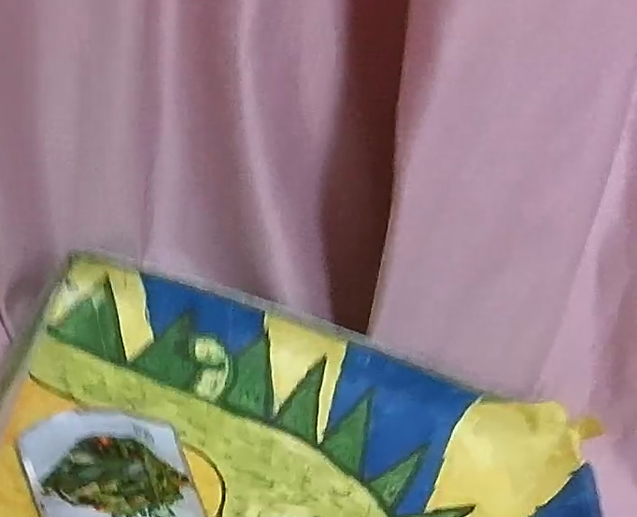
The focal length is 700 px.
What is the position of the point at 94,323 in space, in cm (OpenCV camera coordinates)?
(-12.2, 3.5, 36.5)

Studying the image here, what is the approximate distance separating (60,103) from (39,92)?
1.3 centimetres

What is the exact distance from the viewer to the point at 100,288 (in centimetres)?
37.3

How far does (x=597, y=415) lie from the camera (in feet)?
1.486

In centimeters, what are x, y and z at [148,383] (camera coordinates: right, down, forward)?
(-9.1, 6.6, 35.8)

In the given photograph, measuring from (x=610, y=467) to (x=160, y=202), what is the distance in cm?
35.7

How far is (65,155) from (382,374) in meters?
0.224

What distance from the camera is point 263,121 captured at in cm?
37.6

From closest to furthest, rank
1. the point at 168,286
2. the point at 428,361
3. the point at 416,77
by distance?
the point at 416,77 → the point at 168,286 → the point at 428,361

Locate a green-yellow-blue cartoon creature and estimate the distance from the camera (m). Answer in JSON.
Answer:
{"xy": [367, 427], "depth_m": 0.403}

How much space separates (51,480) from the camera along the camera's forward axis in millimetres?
280

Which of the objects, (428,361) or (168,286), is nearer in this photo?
(168,286)

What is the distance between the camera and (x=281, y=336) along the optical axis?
403 millimetres

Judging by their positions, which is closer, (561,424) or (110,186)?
(110,186)

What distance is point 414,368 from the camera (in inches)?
16.68

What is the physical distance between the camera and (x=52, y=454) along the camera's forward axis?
28.7 cm

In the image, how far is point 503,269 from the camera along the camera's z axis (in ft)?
1.335

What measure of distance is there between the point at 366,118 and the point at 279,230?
3.26 inches
